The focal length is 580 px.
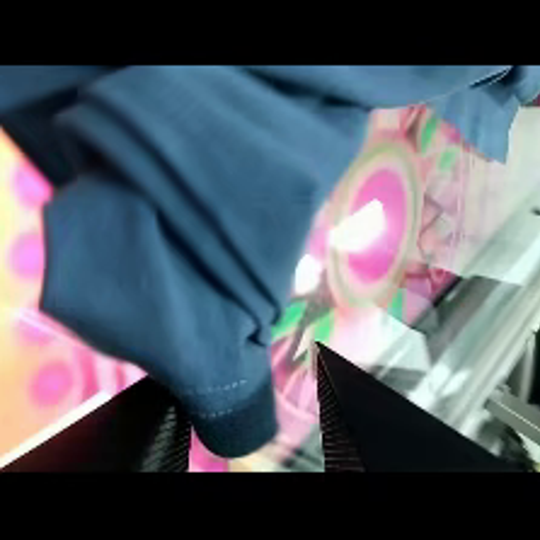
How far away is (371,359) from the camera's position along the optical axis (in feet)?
1.46

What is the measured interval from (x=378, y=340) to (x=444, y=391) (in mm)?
121

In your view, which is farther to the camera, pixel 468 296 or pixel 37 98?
pixel 468 296

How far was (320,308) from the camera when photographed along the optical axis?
0.37m

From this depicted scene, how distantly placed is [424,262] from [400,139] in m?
0.12

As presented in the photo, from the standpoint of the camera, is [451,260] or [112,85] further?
[451,260]

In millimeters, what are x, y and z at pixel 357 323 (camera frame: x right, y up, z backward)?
(62, -38, -416)

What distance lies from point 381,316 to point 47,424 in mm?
275

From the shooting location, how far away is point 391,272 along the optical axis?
0.44m

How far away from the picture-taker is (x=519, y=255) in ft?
2.04

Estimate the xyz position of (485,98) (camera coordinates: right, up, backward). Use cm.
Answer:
(17.9, 14.3, -49.1)

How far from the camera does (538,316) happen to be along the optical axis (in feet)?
2.22

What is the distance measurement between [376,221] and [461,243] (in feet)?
0.54

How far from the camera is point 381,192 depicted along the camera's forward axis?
15.77 inches

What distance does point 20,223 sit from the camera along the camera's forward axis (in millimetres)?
204

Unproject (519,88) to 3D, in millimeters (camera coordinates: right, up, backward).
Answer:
(221, 161, -526)

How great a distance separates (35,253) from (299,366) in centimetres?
20.1

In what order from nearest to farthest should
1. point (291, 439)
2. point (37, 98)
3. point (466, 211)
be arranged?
1. point (37, 98)
2. point (291, 439)
3. point (466, 211)

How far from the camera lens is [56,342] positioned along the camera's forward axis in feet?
0.75

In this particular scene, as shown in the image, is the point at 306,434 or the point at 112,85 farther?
the point at 306,434

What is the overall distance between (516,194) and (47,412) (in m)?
0.54

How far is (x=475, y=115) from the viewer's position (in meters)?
0.49

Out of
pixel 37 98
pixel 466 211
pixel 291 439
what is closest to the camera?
pixel 37 98
